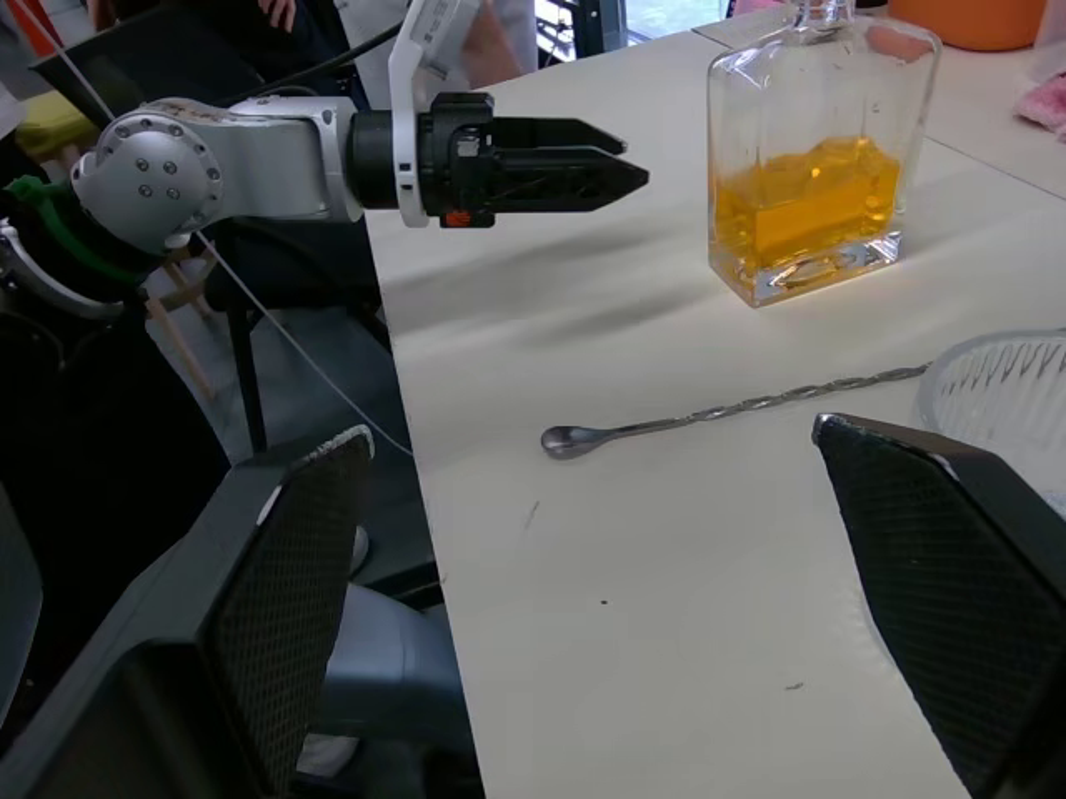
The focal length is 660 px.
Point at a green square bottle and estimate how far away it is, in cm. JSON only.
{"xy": [816, 109], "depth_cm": 30.9}
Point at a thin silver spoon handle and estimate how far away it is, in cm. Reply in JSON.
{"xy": [563, 441], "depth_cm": 30.5}
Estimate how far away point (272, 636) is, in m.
0.068
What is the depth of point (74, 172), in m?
0.307
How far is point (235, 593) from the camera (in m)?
0.061
